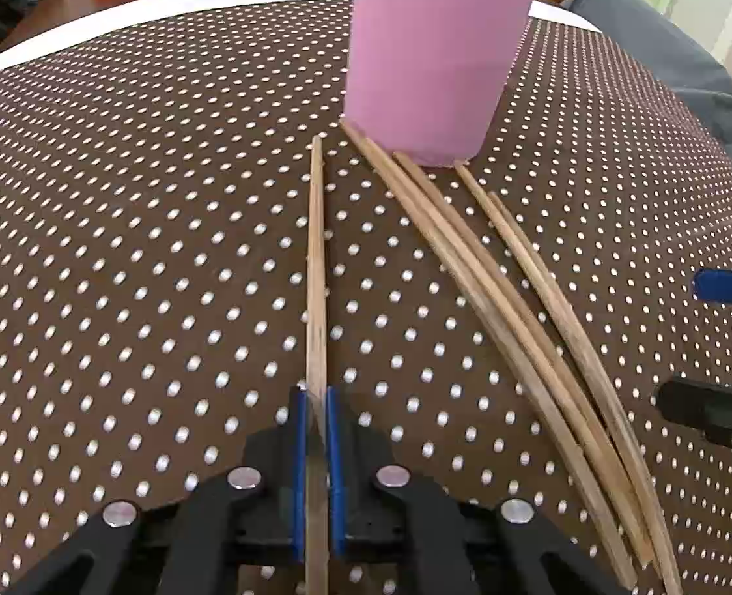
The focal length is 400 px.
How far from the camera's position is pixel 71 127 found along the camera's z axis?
0.539 ft

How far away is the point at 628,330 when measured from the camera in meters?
0.149

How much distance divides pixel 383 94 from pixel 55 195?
156mm

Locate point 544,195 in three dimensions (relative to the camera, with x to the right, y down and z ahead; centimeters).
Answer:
(9.0, -5.0, 18.1)

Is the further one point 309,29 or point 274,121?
point 309,29

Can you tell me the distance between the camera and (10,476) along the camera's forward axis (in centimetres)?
8.2

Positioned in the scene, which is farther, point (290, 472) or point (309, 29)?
point (309, 29)

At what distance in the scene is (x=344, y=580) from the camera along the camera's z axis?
0.093 metres

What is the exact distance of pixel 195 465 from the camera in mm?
100

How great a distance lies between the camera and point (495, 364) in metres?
0.135

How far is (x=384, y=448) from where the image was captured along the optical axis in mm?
91

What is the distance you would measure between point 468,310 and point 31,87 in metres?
0.317

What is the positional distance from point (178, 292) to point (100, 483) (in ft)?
0.229

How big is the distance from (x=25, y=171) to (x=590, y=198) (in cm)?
29.9

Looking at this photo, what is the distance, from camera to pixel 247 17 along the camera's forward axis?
24.8 cm

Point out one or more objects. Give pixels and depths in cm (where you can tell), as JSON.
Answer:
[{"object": "single chopstick", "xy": [316, 264], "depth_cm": 13.8}, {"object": "pink cup", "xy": [432, 50], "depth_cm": 12.9}, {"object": "dotted brown tablecloth", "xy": [81, 251], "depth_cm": 13.0}, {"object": "grey seat", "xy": [686, 70]}]

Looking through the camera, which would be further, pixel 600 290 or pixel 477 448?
pixel 600 290

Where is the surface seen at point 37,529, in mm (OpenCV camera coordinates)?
(-97, 73, 76)
